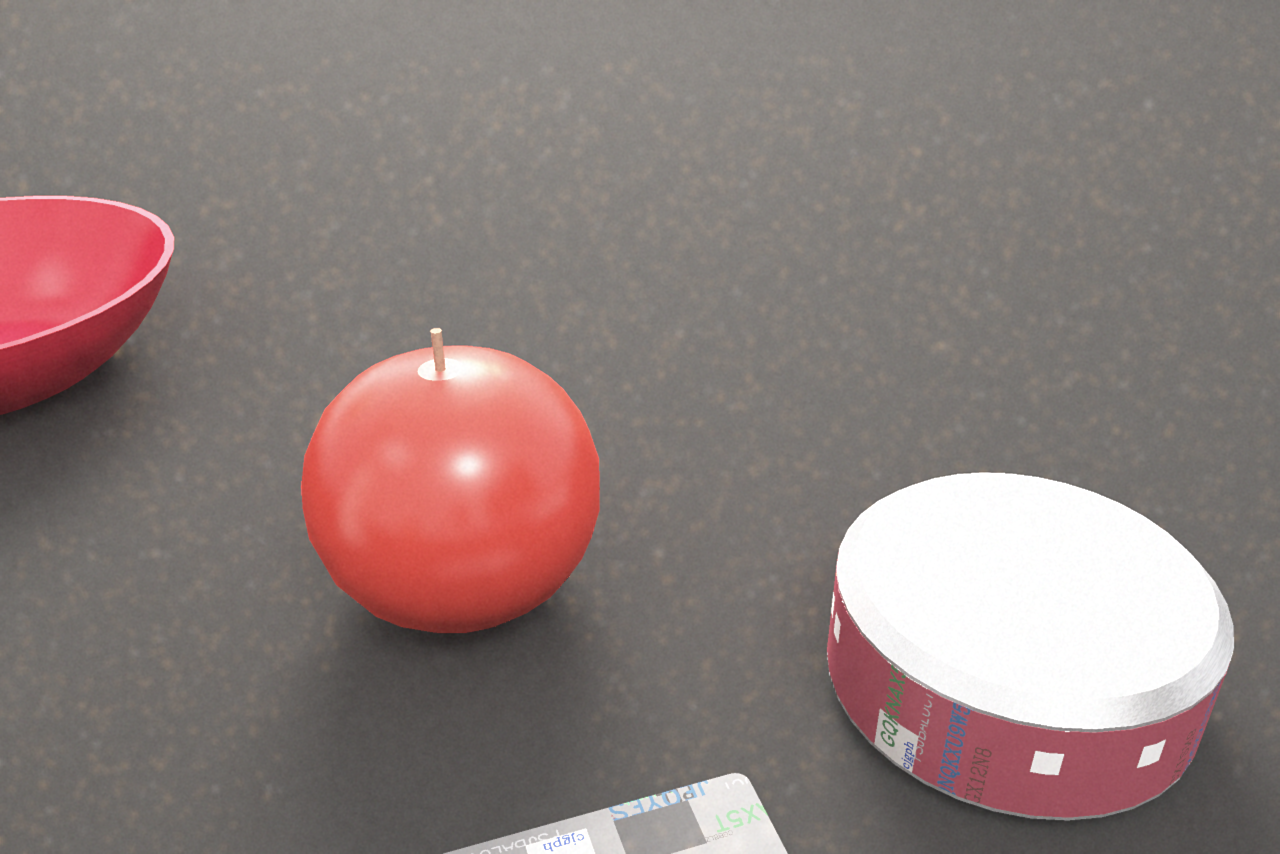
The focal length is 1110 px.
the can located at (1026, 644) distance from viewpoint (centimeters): 22.8
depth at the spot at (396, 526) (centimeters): 24.3
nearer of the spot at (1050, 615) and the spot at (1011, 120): spot at (1050, 615)
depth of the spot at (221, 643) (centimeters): 28.0
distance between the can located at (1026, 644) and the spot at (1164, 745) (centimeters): 3.3
